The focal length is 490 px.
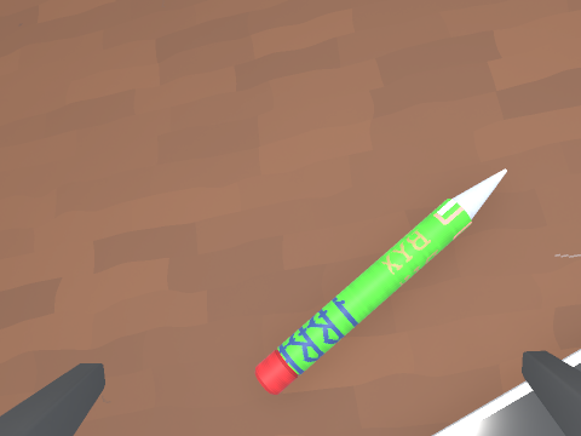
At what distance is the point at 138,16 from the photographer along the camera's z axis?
0.638 ft

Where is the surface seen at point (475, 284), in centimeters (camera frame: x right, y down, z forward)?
(5.0, 1.8, 13.0)

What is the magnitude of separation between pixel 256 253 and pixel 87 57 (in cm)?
10.9

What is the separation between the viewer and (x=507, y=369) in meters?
0.121

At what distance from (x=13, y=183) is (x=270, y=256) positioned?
0.102 metres

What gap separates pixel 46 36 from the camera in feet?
0.667

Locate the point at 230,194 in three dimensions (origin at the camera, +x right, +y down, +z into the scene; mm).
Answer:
(-19, -8, 158)

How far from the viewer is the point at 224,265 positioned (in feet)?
0.493

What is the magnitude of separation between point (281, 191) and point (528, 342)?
8.1 centimetres

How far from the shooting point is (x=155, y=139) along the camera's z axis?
173 mm

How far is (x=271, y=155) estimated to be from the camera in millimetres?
159

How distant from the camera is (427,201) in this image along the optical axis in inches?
5.54

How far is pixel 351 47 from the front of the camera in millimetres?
165

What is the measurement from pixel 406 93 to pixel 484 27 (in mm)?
34
